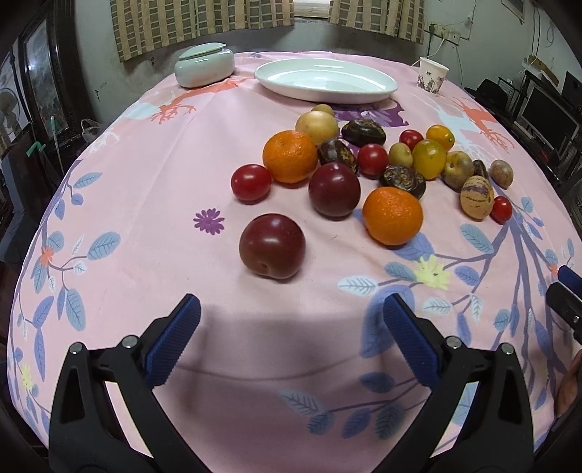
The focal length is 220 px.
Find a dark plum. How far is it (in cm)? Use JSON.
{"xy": [272, 246], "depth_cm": 12.1}
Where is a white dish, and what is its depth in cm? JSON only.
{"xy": [325, 81], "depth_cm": 35.2}
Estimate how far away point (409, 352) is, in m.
0.08
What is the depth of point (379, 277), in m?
0.13
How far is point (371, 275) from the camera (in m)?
0.14
